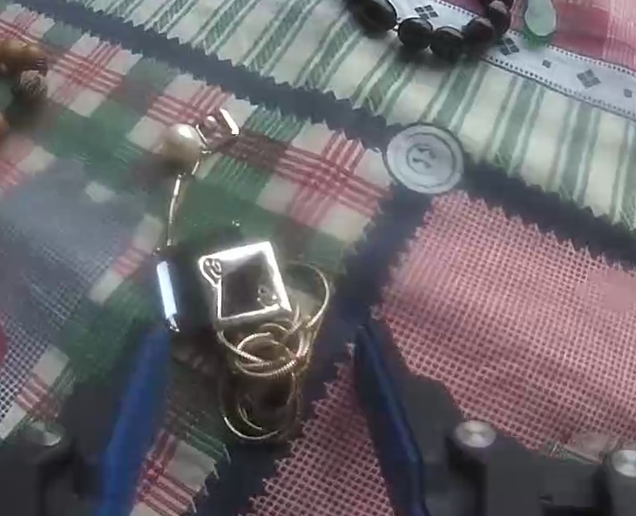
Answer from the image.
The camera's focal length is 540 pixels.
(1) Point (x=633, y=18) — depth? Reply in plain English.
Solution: Point (x=633, y=18) has a depth from the camera of 17.8 centimetres.
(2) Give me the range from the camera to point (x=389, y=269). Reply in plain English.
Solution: Seen from the camera, point (x=389, y=269) lies at a depth of 14.0 centimetres.
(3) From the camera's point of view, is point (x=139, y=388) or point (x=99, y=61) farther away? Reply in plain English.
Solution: Of point (x=99, y=61) and point (x=139, y=388), the more distant from the viewpoint is point (x=99, y=61).
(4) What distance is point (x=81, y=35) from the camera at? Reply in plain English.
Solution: Measured from the camera, point (x=81, y=35) is 17.8 centimetres away.
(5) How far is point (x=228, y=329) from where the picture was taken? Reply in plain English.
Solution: Relative to the camera, point (x=228, y=329) sits at a depth of 12.2 centimetres.
